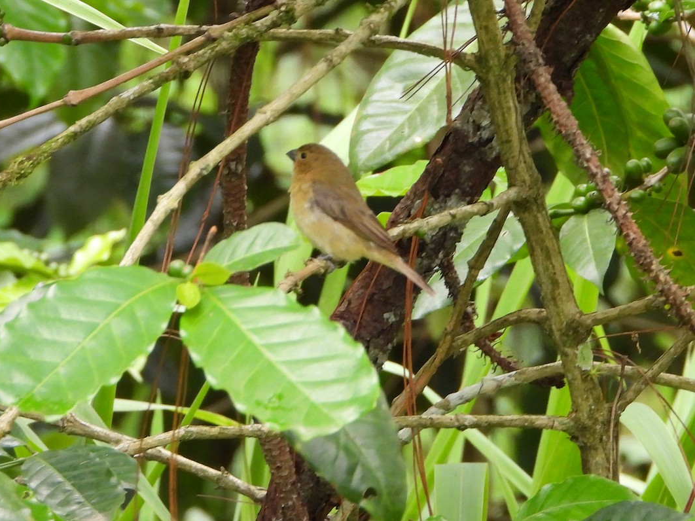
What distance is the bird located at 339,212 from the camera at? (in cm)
51.1 cm
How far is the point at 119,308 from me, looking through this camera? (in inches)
10.9 in
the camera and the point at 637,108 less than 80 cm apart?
yes
